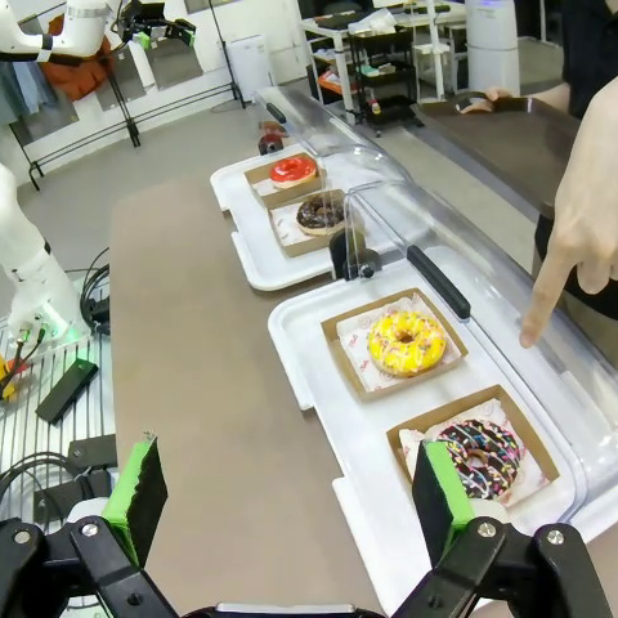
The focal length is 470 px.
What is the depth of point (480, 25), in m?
2.50
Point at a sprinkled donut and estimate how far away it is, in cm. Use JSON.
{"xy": [483, 449], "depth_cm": 42.2}
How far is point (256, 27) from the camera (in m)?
3.71
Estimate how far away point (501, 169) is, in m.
0.51
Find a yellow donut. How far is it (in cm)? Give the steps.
Pixel: (408, 341)
Opposite edges: (368, 344), (446, 344)
Size in pixels = 446 - 368 = 78 px
True size ~ 9.4 cm
Distance from the camera = focal length * true size / size in pixels = 470 * 9.4 / 78 = 56.6 cm
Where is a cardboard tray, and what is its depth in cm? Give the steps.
Pixel: (328, 325)
Opposite edges: (338, 365), (447, 320)
Size in pixels = sqrt((447 - 338)**2 + (365 - 320)**2) = 118 px
True size ~ 15.0 cm
Distance from the camera = focal length * true size / size in pixels = 470 * 15.0 / 118 = 59.7 cm
